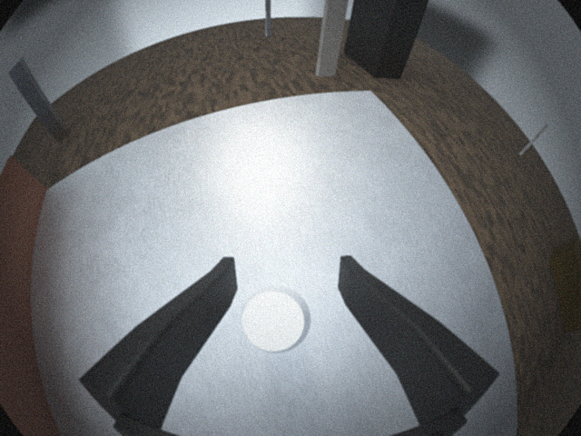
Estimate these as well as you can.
Q: Is the bottle seen at (x=275, y=319) less than 6 centimeters away from where the picture was taken?
A: no
Q: checking depth order, point (x=211, y=79) or point (x=455, y=309) nearer the camera?
A: point (x=455, y=309)
Q: How far off is the bottle seen at (x=275, y=319) from point (x=211, y=79)? (in cm) Number only.
A: 209.5
Q: Depth reading at point (x=403, y=133)? (in cm) Number only.
A: 35.7
Q: Need depth of point (x=149, y=87) from the camera. (in cm) Number only.
A: 158.3
Q: Let me know the depth of point (x=251, y=177). (in cm) Number only.
A: 29.4
Q: the depth at point (x=343, y=203)? (in cm) Number only.
A: 28.1
